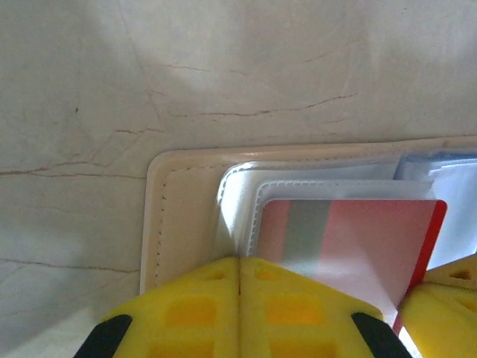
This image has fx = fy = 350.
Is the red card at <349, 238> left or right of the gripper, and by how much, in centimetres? Estimate: 3.0 centimetres right.
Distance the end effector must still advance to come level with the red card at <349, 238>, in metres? Around 0.006 metres forward.
